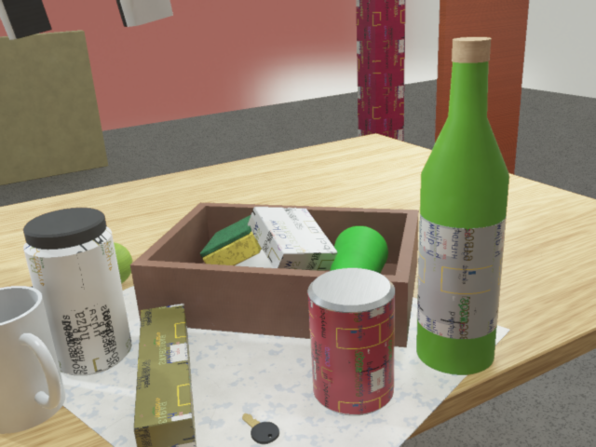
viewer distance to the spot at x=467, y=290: 20.7 in.
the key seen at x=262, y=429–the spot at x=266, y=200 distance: 23.2 in.
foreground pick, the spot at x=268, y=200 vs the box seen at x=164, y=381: The box seen at x=164, y=381.
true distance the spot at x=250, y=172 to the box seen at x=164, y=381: 29.0 in.
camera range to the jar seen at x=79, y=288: 21.7 in.
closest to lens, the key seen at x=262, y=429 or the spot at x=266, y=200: The key seen at x=262, y=429.
